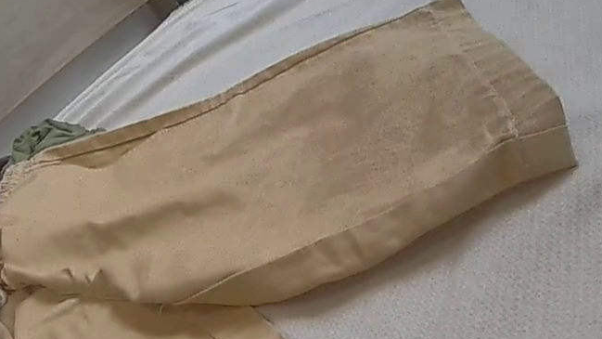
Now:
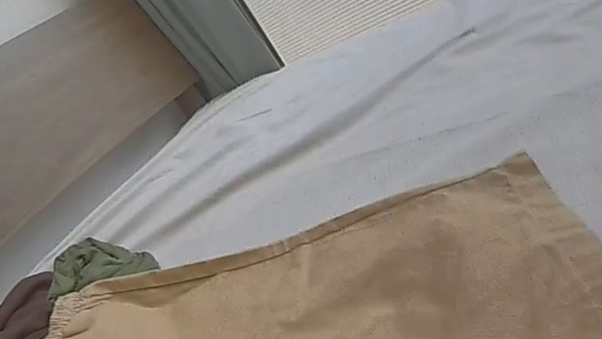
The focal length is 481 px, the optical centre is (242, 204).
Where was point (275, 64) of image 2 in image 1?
out of view
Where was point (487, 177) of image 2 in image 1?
[413, 16]
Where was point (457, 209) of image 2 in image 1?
[379, 42]
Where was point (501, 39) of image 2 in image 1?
out of view
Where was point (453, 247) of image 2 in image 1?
[366, 70]
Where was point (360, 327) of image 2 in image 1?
[273, 149]
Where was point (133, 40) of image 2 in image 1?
out of view
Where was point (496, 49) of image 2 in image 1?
out of view
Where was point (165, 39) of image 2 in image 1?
out of view
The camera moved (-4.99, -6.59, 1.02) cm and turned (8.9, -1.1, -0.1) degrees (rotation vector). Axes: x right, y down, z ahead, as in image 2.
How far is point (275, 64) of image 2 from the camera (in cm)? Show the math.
In image 1: out of view, so can't triangulate
Depth by eye: about 134.2 cm
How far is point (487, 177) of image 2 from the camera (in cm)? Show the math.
In image 1: (413, 16)
Lens distortion: too large to triangulate
Depth by eye: about 33.8 cm
